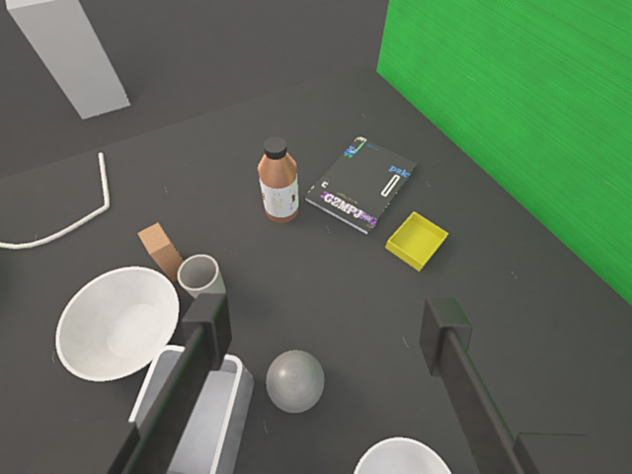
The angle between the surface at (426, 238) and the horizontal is 0 deg.
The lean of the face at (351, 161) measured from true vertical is 90 deg.
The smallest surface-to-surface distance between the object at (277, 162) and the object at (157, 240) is 146 millimetres.
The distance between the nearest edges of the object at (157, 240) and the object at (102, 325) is 8 millimetres.
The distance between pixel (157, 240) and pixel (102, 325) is 138 millimetres.
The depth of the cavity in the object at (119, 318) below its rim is 45 millimetres.
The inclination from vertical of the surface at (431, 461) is 7 deg.
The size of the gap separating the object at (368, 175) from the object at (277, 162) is 13 millimetres.
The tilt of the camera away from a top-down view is 32 deg.
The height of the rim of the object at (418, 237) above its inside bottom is 18 millimetres.
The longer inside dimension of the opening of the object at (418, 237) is 70 millimetres.
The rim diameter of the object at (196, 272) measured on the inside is 46 millimetres.
